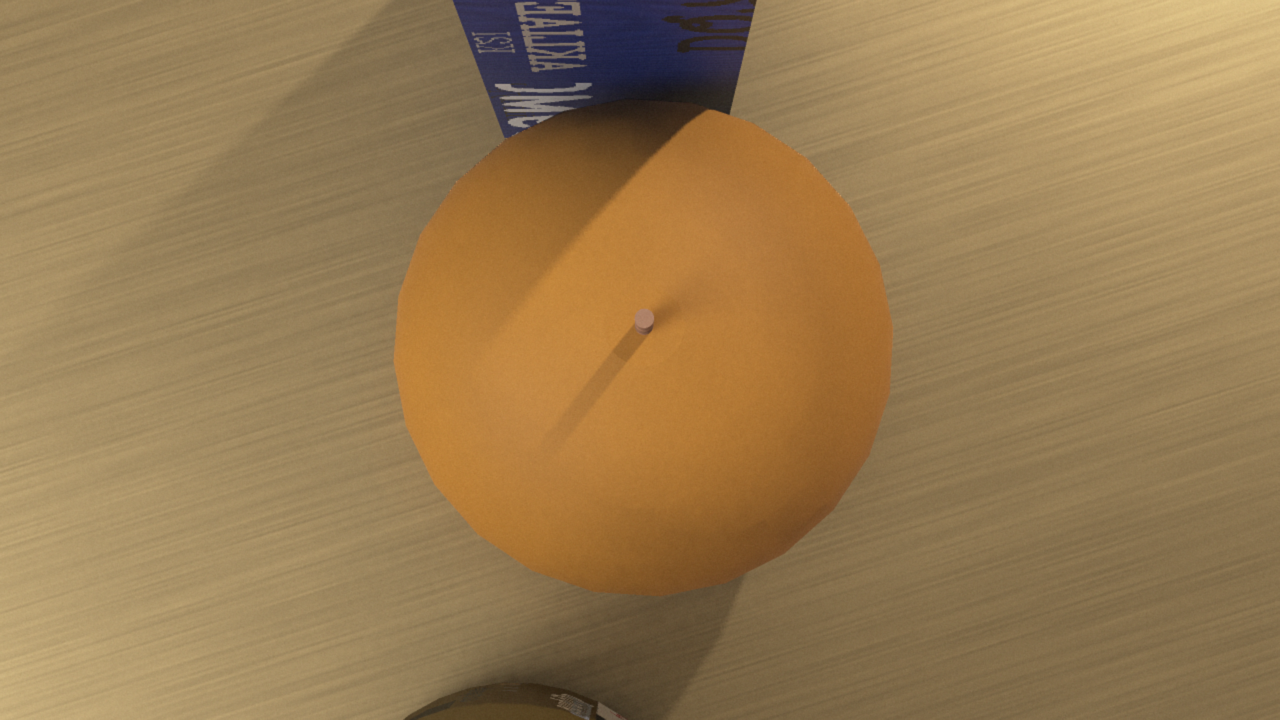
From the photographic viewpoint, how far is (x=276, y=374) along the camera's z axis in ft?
1.026

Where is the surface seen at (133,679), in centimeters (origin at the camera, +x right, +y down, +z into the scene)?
(-8.7, 5.5, 30.9)

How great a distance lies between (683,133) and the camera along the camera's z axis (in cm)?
25.6

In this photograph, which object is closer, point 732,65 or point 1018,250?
point 732,65

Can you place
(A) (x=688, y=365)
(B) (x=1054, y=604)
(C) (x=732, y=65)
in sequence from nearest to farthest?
(A) (x=688, y=365), (C) (x=732, y=65), (B) (x=1054, y=604)

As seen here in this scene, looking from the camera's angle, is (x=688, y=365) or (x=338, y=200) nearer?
(x=688, y=365)

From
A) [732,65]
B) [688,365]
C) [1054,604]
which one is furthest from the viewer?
[1054,604]

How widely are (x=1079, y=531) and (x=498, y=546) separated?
10.5cm

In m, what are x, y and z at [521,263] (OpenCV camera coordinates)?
(-0.016, -0.013, 0.247)

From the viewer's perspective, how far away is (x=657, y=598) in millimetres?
310

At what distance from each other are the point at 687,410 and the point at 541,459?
21mm

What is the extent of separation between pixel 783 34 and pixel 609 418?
103mm

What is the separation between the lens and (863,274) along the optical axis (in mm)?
260

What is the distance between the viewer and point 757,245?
24.8 centimetres

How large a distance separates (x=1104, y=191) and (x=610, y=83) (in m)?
0.096

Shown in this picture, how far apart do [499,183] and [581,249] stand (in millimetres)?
19

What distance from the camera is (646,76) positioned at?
0.270 metres

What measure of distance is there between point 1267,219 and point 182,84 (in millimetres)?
192

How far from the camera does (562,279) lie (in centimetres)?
24.5

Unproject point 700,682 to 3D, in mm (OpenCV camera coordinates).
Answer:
(10, 55, 309)

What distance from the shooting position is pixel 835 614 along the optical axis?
0.310 m

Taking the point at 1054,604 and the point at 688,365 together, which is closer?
the point at 688,365

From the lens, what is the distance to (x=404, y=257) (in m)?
0.314
